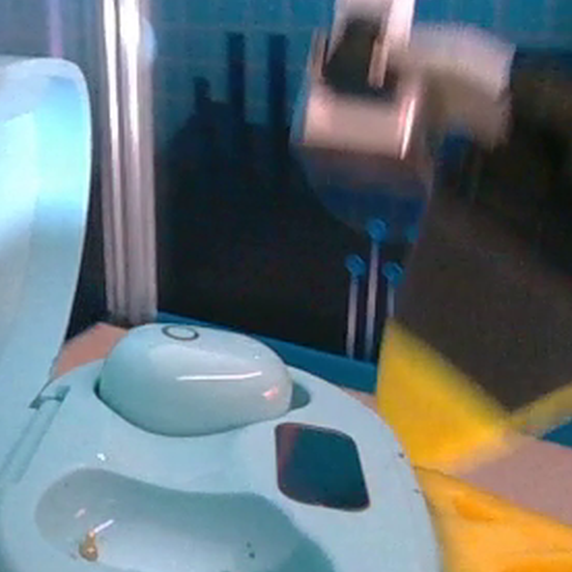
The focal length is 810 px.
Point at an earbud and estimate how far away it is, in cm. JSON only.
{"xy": [175, 380], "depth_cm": 8.2}
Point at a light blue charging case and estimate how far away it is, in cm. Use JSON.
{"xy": [266, 566], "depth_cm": 6.4}
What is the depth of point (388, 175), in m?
0.26
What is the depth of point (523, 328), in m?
0.18
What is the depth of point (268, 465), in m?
0.07
